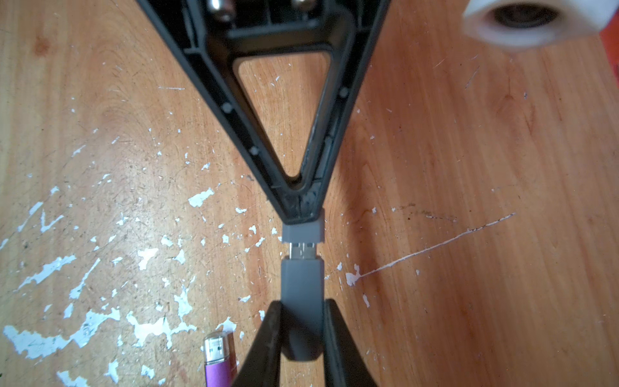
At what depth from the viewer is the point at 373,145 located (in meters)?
0.209

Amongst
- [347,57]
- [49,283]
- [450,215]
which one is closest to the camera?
[347,57]

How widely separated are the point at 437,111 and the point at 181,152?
249mm

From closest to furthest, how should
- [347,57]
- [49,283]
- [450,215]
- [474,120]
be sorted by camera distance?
[347,57]
[49,283]
[450,215]
[474,120]

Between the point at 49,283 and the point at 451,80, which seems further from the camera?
the point at 451,80

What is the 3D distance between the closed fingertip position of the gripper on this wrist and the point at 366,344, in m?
0.121

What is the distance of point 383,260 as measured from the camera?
19.3cm

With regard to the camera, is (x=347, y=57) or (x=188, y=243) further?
(x=188, y=243)

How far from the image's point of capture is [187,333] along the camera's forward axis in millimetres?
164

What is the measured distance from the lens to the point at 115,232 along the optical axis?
16.8 cm

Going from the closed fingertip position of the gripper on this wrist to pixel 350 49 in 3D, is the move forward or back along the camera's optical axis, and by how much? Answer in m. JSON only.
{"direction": "back", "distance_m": 0.032}

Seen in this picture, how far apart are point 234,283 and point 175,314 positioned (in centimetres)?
4.7

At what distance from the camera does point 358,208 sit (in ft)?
0.647

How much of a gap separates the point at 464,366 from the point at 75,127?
37.8 cm

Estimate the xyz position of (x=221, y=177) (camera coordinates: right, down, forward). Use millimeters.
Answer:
(-70, -10, 185)

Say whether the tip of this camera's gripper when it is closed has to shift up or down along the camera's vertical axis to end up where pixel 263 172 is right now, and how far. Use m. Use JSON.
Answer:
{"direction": "up", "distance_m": 0.057}

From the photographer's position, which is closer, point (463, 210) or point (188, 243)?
point (188, 243)

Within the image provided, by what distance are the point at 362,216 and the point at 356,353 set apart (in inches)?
5.38

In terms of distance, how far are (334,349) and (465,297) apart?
0.633 feet

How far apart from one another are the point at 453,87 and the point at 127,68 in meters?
0.317

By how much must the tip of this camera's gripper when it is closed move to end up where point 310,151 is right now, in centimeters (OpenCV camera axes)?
(0.2, -6.5, -1.1)

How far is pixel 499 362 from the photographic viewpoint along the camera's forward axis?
0.633 feet

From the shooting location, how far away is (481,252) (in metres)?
0.207

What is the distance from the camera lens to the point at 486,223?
212 mm

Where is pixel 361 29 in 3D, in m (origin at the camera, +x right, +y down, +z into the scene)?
(0.016, -0.042, 0.060)

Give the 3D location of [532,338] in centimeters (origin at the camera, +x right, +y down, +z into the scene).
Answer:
(21.2, 12.8, 20.1)

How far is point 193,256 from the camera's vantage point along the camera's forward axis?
173 mm
